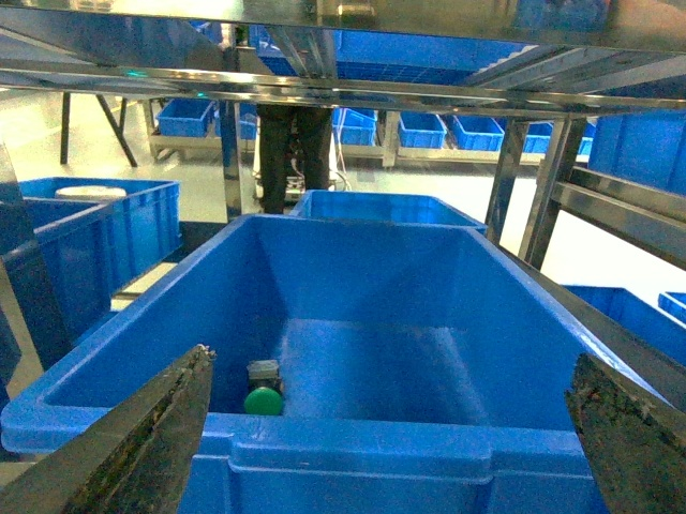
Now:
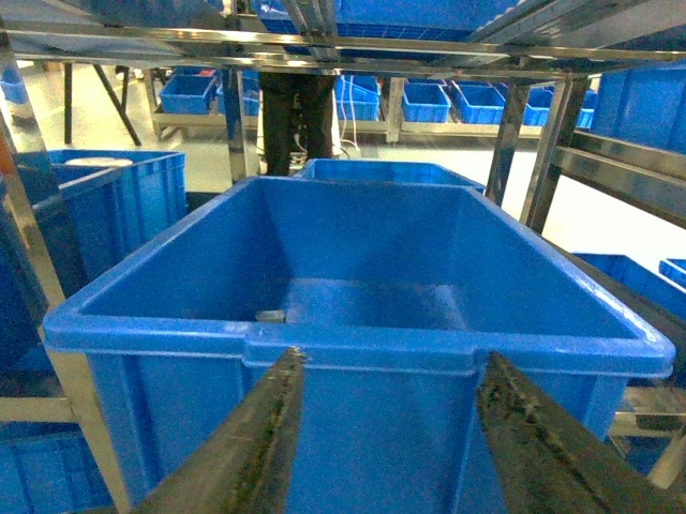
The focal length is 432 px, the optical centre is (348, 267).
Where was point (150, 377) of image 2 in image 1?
hidden
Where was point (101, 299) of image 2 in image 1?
[72, 380]
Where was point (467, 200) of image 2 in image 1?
[468, 243]
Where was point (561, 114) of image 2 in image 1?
[560, 149]
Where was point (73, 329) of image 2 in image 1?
[36, 426]
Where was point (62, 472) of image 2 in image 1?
out of view
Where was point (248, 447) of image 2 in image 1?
on the gripper
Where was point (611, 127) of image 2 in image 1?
[610, 162]
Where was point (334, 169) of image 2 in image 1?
[331, 201]
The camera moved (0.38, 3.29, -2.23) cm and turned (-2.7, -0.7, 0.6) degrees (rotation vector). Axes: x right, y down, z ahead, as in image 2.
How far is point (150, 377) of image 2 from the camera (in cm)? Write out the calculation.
Match in image 1: hidden, so can't triangulate
Estimated depth ≈ 24.6 cm
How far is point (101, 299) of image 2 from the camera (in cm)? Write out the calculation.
Match in image 1: (72, 380)
Lens distortion: small
Without the rotation = (72, 380) rotated by (2.7, 0.7, -0.6) degrees = (83, 361)
Shift in y = 361 - 299 = 62 px
Pixels from centre = 361 - 267 = 94 px
Depth = (focal length · move down - pixels from centre · move ahead) / shift = (432 · 3.29 - 94 · (-2.23)) / 62 = (1421.28 - (-209.62)) / 62 = 1630.9 / 62 = 26.3 cm
